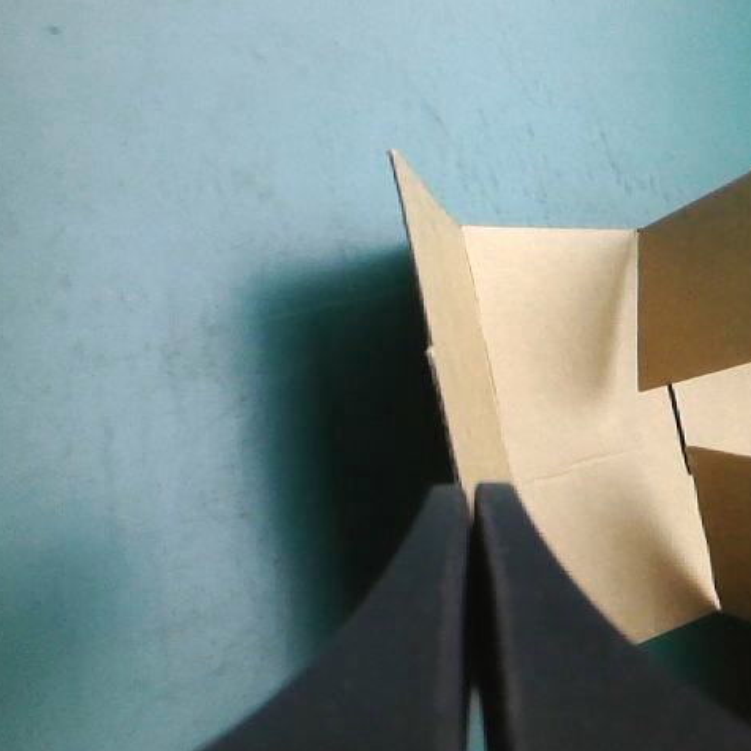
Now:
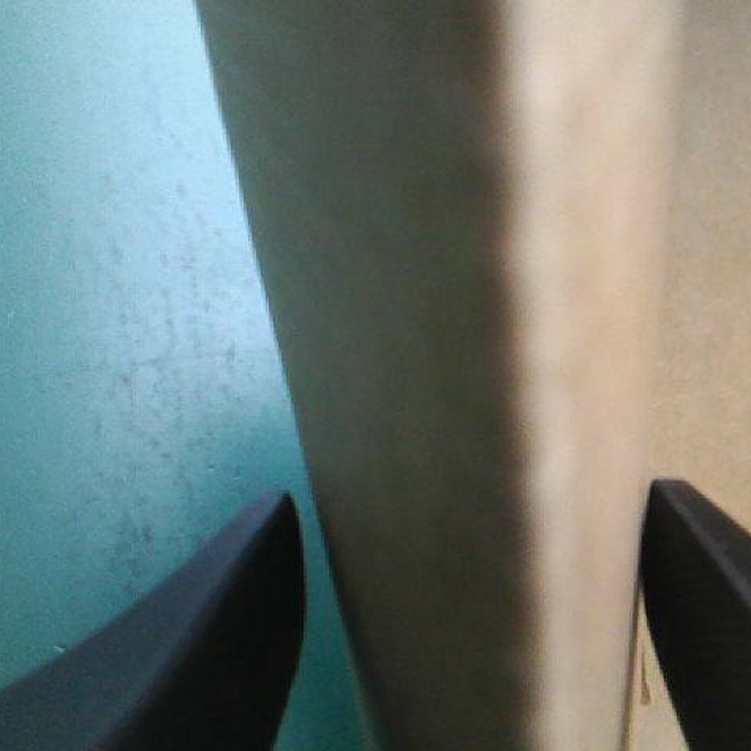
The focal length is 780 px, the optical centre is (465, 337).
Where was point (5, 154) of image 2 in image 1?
[406, 76]
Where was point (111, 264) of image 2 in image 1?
[490, 191]
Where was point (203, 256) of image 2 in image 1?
[550, 194]
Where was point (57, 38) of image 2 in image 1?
out of view
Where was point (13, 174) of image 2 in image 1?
[414, 97]
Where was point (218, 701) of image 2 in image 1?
on the gripper
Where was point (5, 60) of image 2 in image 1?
out of view
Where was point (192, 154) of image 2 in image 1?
[534, 100]
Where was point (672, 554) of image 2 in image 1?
on the gripper
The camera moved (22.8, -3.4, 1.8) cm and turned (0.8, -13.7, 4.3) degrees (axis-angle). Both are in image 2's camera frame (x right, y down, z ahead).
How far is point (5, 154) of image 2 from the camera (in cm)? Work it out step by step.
Match in image 1: (406, 76)
Lens distortion: small
Corrected for the turn = (406, 76) rotated by (-0.8, 13.7, -4.3) degrees = (574, 84)
Disparity in x = 574 - 5 = 569 px
Pixels from centre = 574 - 465 = 109 px
Depth = (focal length × move right - pixels from centre × move ahead) / disparity = (780 × 22.8 - 109 × 1.8) / 569 = (17784 - 196.2) / 569 = 17587.8 / 569 = 30.9 cm
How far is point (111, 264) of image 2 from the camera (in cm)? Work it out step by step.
Match in image 1: (490, 191)
Lens distortion: small
Corrected for the turn = (490, 191) rotated by (-0.8, 13.7, -4.3) degrees = (670, 189)
Disparity in x = 670 - 111 = 559 px
Pixels from centre = 670 - 465 = 205 px
Depth = (focal length × move right - pixels from centre × move ahead) / disparity = (780 × 22.8 - 205 × 1.8) / 559 = (17784 - 369) / 559 = 17415 / 559 = 31.2 cm
